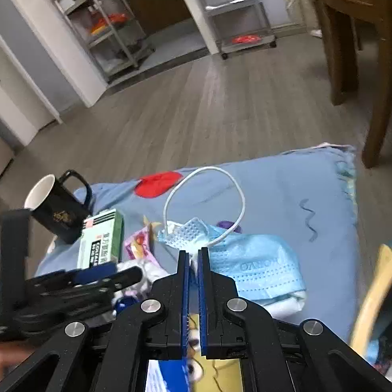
When the spot at pixel (41, 52) and the spot at pixel (15, 177) are compared by distance to the camera, the closer is the spot at pixel (41, 52).
The camera sees the spot at pixel (0, 253) at a depth of 13.9 cm.
The distance between the lens and the spot at pixel (270, 337) is 6.0 cm.
The photo places the spot at pixel (130, 279) at a depth of 23.3 cm.
The distance from the spot at pixel (15, 177) to the spot at pixel (390, 132) is 254.9 cm.
Between the spot at pixel (390, 132) and the spot at pixel (287, 42), the greater distance from the camera belongs to the spot at pixel (287, 42).
Taking depth into account, the spot at pixel (41, 52) and the spot at pixel (0, 253) are 211.3 cm apart.
